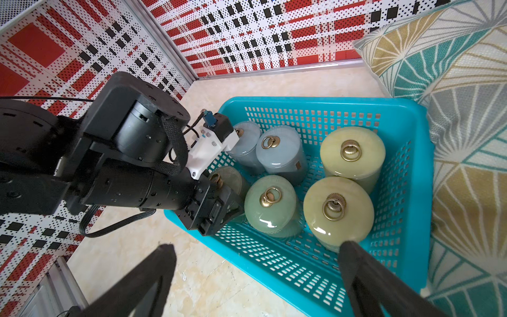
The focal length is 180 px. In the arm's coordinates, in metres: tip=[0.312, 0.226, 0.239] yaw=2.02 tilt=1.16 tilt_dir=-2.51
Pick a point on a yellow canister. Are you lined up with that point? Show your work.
Yellow canister: pixel (338, 208)
Spot straight below the gripper: (305, 282)
Offset right in the picture ≈ 0.054 m
Offset up in the picture ≈ 0.065 m
Picture right, in the arm's axes = (cos(yaw), sin(yaw)) = (cos(2.02), sin(2.02)) = (-0.434, 0.901)
Picture up, in the arm's axes = (-sin(yaw), cos(yaw)) = (-0.901, -0.434)
Move = offset right * picture right + offset up * picture up = 0.054 * (-0.434, 0.901) + 0.065 * (-0.901, -0.434) = (-0.082, 0.020) m
Target = tip + move = (0.312, 0.226) + (-0.082, 0.020) = (0.230, 0.246) m
Distance to move = sqrt((-0.082)^2 + 0.020^2) = 0.084 m
Lined up (within 0.02 m)? 0.084 >= 0.02, so no
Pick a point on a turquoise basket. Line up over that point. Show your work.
Turquoise basket: pixel (273, 263)
Spot straight below the gripper: (305, 282)
Offset right in the picture ≈ -0.040 m
Offset up in the picture ≈ 0.021 m
Picture right, in the arm's axes = (cos(yaw), sin(yaw)) = (cos(2.02), sin(2.02)) = (-0.434, 0.901)
Picture up, in the arm's axes = (-sin(yaw), cos(yaw)) = (-0.901, -0.434)
Move = offset right * picture right + offset up * picture up = -0.040 * (-0.434, 0.901) + 0.021 * (-0.901, -0.434) = (-0.002, -0.045) m
Target = tip + move = (0.312, 0.226) + (-0.002, -0.045) = (0.310, 0.181) m
Distance to move = sqrt((-0.002)^2 + (-0.045)^2) = 0.045 m
Already lined up (within 0.02 m)? 0.045 >= 0.02, so no
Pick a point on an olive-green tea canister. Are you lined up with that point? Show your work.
Olive-green tea canister: pixel (230, 176)
Spot straight below the gripper: (305, 282)
Offset right in the picture ≈ -0.104 m
Offset up in the picture ≈ 0.149 m
Picture right, in the arm's axes = (cos(yaw), sin(yaw)) = (cos(2.02), sin(2.02)) = (-0.434, 0.901)
Picture up, in the arm's axes = (-sin(yaw), cos(yaw)) = (-0.901, -0.434)
Move = offset right * picture right + offset up * picture up = -0.104 * (-0.434, 0.901) + 0.149 * (-0.901, -0.434) = (-0.089, -0.158) m
Target = tip + move = (0.312, 0.226) + (-0.089, -0.158) = (0.223, 0.068) m
Distance to move = sqrt((-0.089)^2 + (-0.158)^2) = 0.181 m
Lined up (within 0.02 m)? 0.181 >= 0.02, so no
